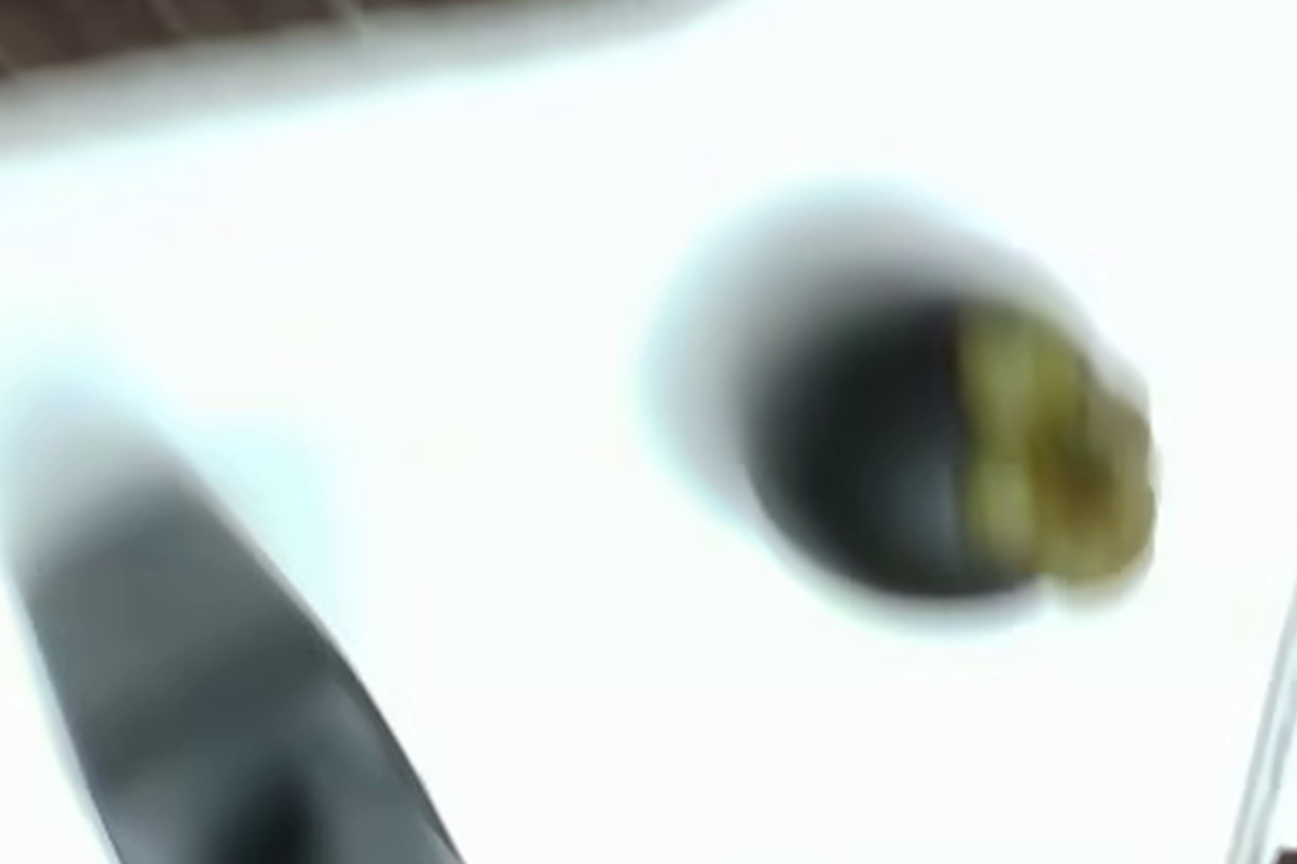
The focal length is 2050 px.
Dragging the mangosteen to the right in the image: toward the centre or away from the centre? -> away from the centre
To tow the mangosteen further from the centre of the photo, which side of it should the rope be tied to, left or right? -> right
